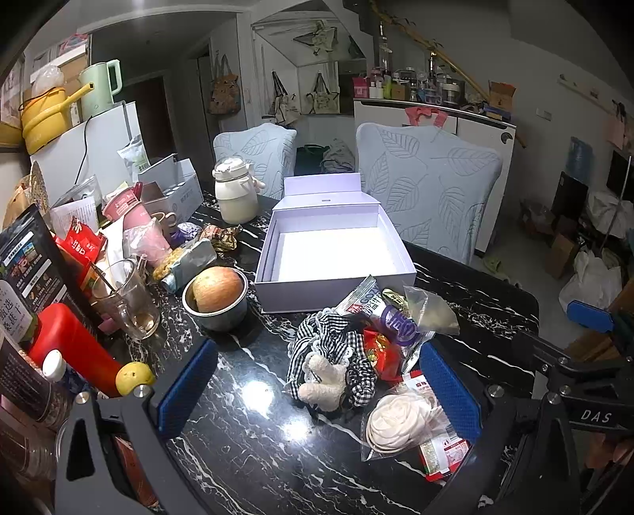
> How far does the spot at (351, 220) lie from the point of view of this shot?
49.6cm
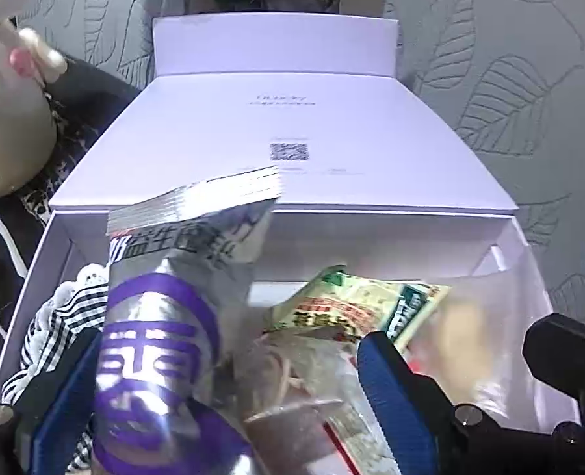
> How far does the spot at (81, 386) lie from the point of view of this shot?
8.3cm
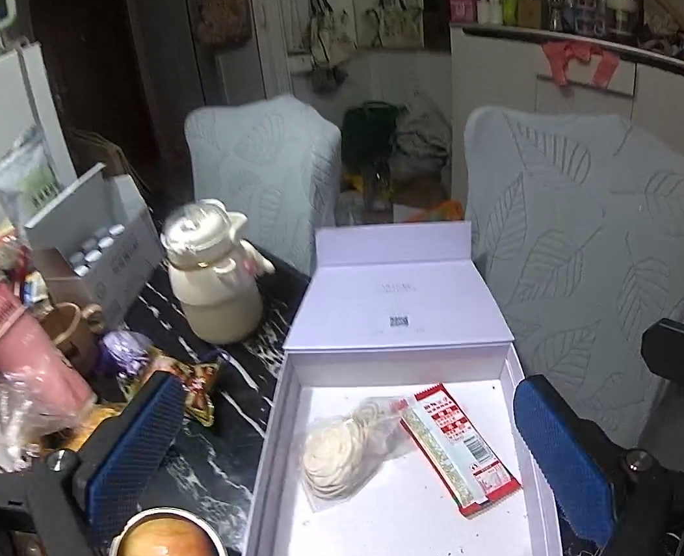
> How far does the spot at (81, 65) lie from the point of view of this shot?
255.1cm
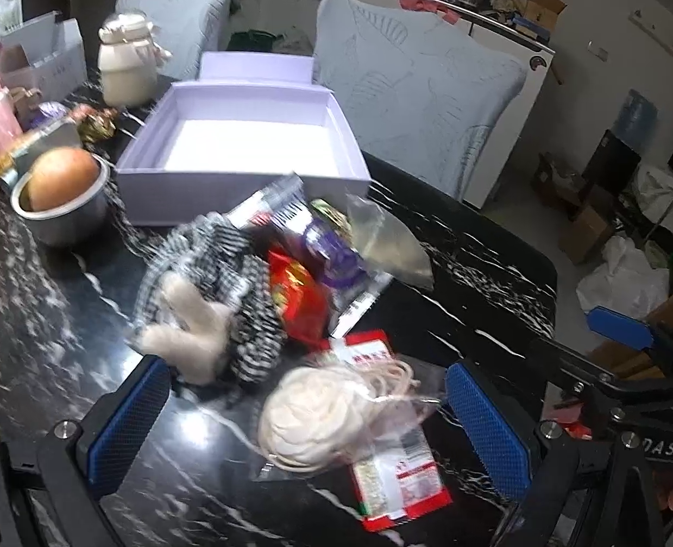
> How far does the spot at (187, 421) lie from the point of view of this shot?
17.5cm
